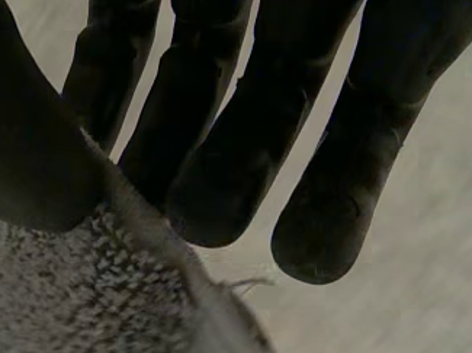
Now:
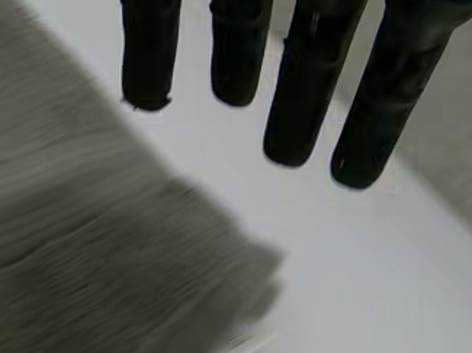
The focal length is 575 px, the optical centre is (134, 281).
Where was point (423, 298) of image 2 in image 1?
out of view
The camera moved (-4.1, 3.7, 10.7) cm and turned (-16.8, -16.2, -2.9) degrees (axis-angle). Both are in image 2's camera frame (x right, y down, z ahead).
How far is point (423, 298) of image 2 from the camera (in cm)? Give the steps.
In image 1: out of view, so can't triangulate
Estimated depth ≈ 43.2 cm
